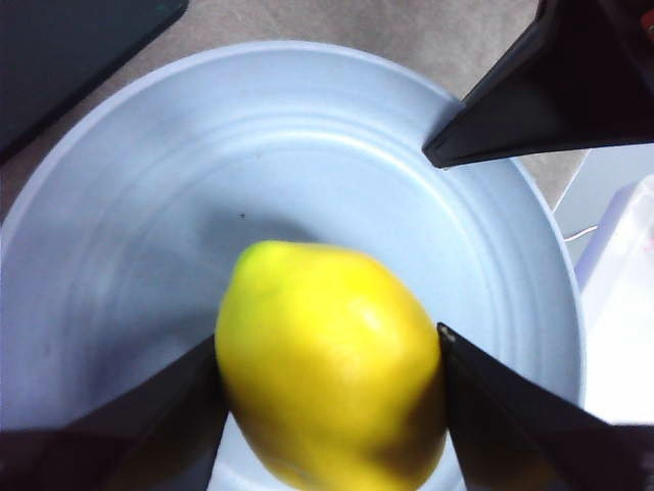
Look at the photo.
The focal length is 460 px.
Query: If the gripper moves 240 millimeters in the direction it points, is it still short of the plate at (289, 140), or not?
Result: no
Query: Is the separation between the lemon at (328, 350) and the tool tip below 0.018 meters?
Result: no
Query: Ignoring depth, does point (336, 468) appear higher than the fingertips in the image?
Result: no
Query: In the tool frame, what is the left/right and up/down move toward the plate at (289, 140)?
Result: left by 2.1 centimeters, then up by 4.3 centimeters
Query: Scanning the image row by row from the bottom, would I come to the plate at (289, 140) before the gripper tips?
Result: no
